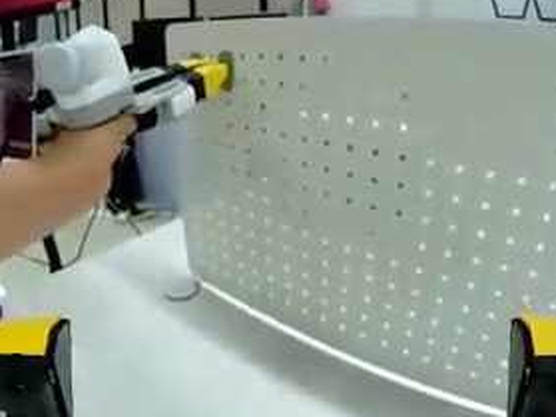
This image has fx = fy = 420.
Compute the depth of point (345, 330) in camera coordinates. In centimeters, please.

roughly 45.4 centimeters

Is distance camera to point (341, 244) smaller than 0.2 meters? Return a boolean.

false

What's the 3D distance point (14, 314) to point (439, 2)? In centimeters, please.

roughly 276.5 centimeters

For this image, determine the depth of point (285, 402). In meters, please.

roughly 0.419 meters

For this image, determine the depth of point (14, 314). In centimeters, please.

roughly 52.7 centimeters

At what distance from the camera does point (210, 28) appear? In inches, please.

roughly 16.6 inches

